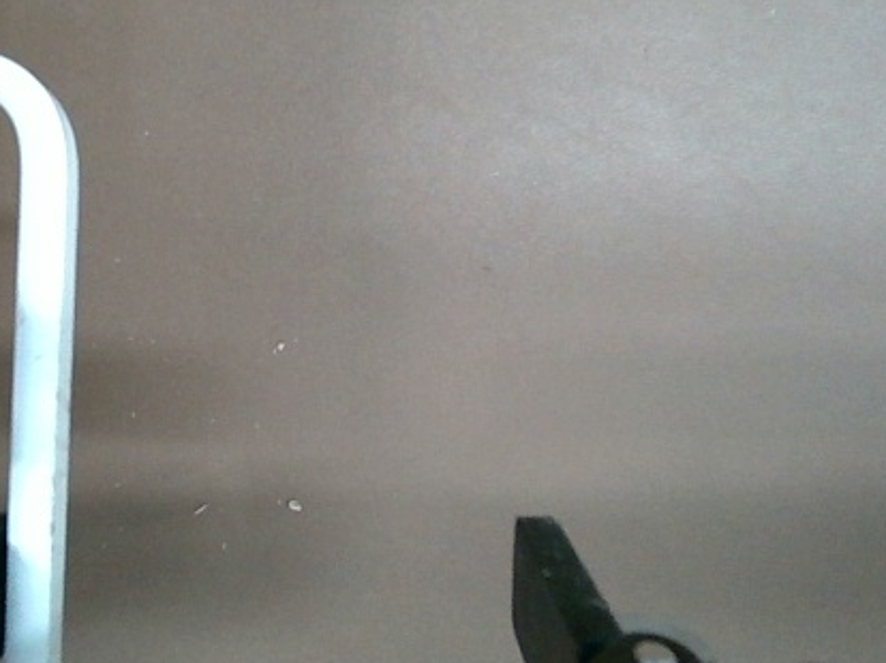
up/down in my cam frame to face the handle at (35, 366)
up

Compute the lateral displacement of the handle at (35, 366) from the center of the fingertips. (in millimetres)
left: 35 mm

